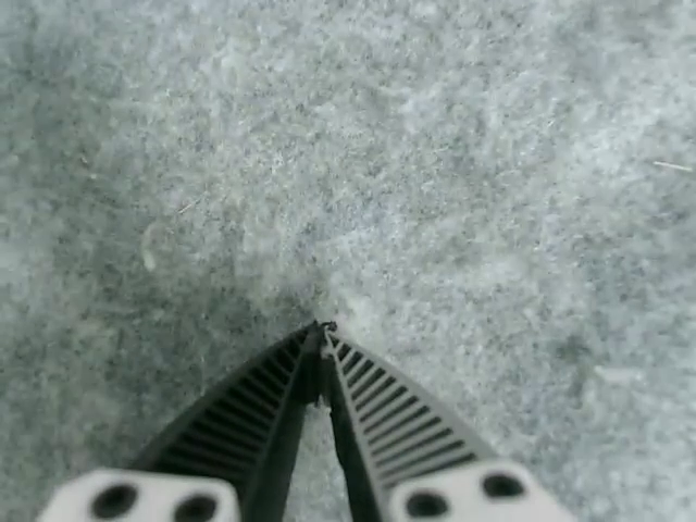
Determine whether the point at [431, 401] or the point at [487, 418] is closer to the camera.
point at [431, 401]
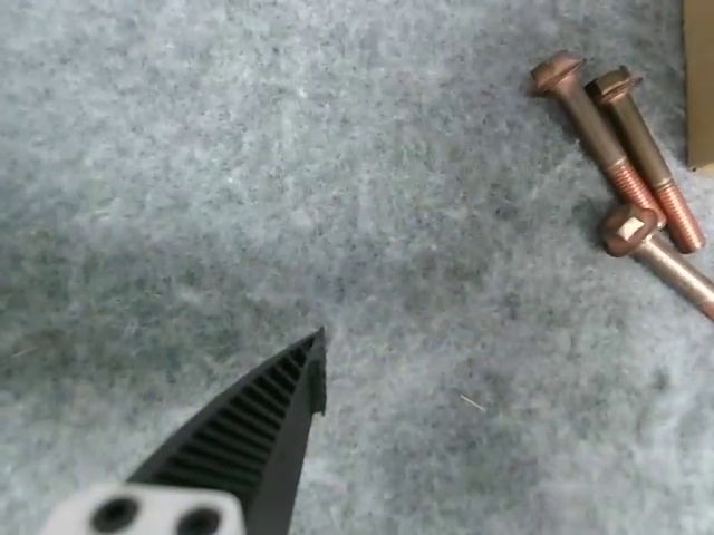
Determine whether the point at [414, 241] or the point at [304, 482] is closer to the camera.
point at [304, 482]
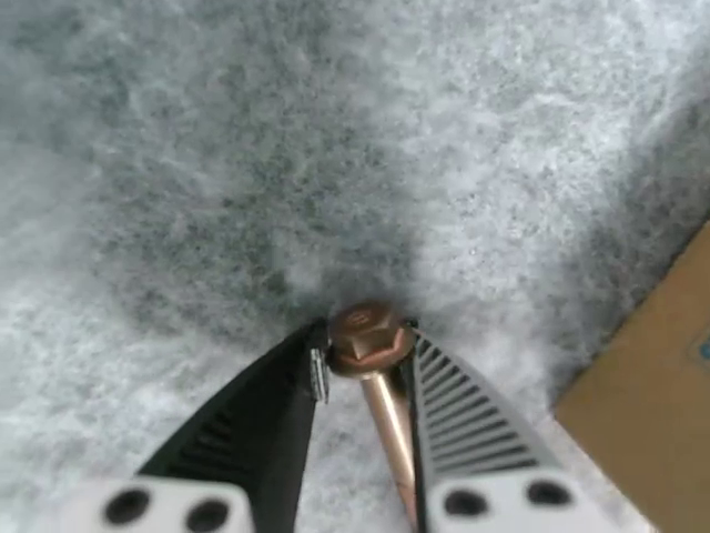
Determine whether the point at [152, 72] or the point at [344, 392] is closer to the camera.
point at [152, 72]
